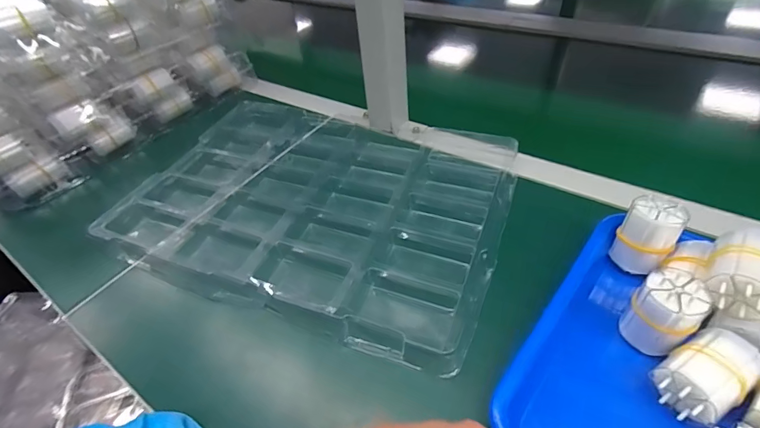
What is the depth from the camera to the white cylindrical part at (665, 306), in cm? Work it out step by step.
Edge pixels: (694, 275), (633, 347)
Physical span across the view: about 6.9 cm
Span in the image = sqrt((694 - 633)^2 + (347 - 275)^2) = 94 px
Focal length: about 390 px
Distance = focal length * physical span / span in the image = 390 * 6.9 / 94 = 28.6 cm
